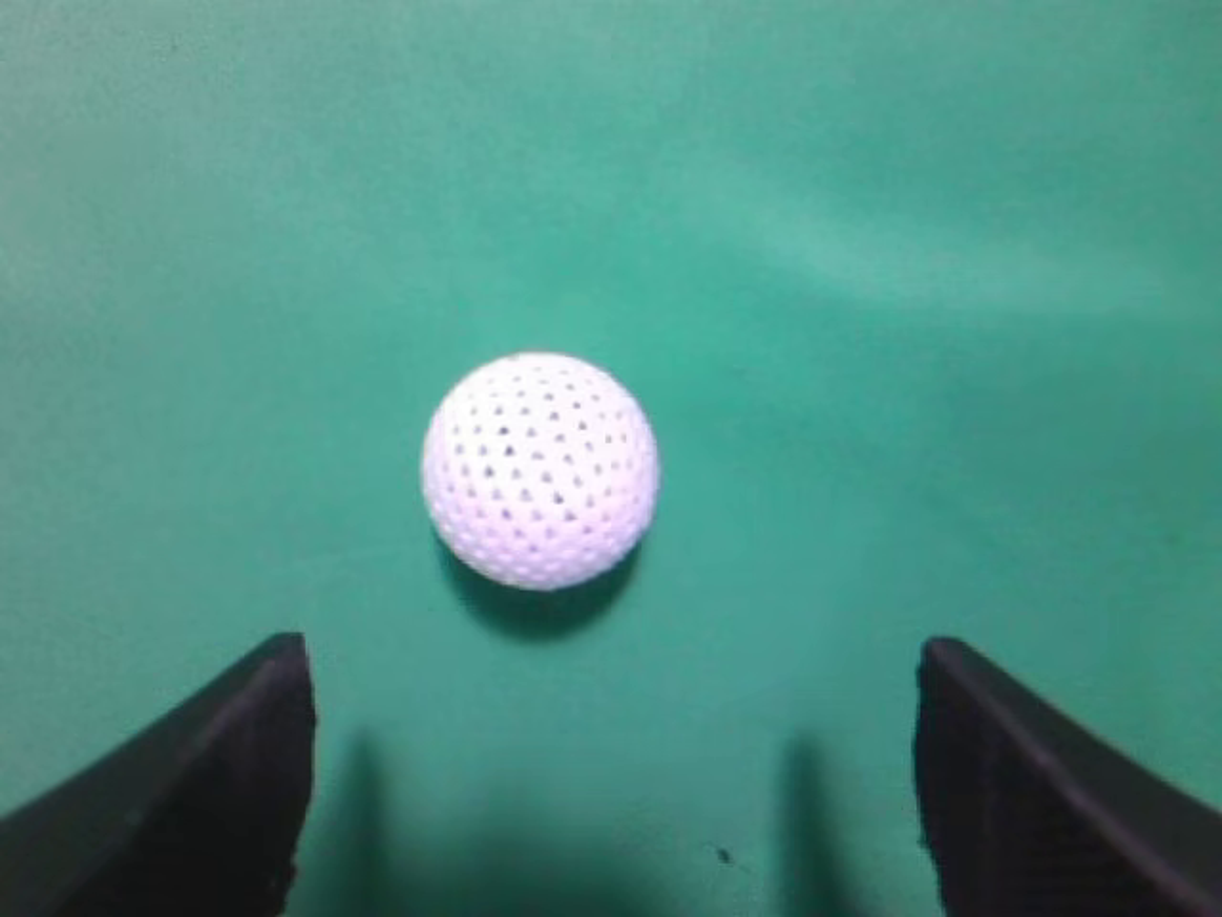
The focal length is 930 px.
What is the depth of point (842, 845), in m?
0.21
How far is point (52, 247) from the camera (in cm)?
17.2
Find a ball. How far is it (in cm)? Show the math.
Location: (541, 472)
Endpoints: (422, 470), (659, 470)
Size in the image = 659 - 422 = 237 px
Real size ≈ 3.8 cm
Depth = focal length × real size / size in the image = 930 × 3.8 / 237 = 14.9 cm
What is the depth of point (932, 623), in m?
0.20
